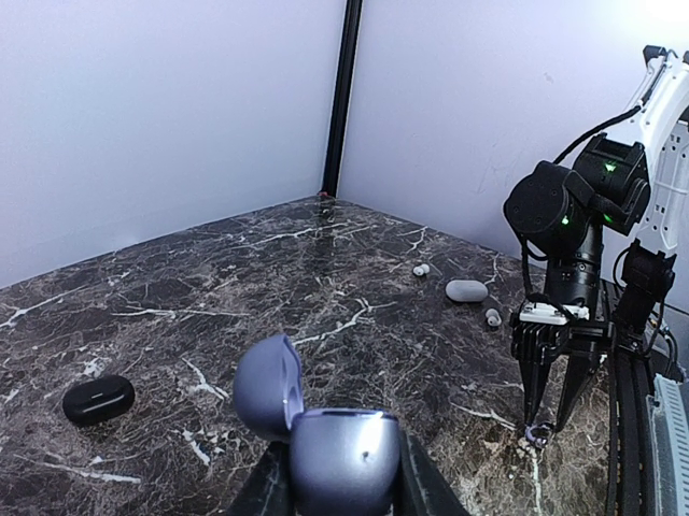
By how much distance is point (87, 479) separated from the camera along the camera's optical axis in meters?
0.194

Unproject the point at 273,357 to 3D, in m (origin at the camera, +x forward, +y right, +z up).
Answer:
(0.091, -0.016, -0.025)

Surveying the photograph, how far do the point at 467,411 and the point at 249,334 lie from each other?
9.46 inches

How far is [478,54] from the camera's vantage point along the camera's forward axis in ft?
2.279

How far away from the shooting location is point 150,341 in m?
0.351

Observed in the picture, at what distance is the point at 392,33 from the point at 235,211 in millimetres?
584

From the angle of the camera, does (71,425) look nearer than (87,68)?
Yes

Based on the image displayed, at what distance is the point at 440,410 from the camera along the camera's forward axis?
31.8cm

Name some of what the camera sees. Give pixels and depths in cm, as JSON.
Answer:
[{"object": "open purple case", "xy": [328, 452], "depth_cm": 7.4}]

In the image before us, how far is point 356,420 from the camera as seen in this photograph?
7.8cm

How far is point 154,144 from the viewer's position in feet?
1.829

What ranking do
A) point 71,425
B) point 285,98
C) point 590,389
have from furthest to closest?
point 285,98, point 590,389, point 71,425

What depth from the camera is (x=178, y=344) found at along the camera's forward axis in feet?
1.164

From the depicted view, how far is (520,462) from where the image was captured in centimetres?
26.0

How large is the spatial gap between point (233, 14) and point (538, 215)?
0.641 meters

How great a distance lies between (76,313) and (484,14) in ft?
3.068

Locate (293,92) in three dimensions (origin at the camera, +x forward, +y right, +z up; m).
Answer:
(0.795, -0.098, 0.388)

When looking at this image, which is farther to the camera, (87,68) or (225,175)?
(225,175)
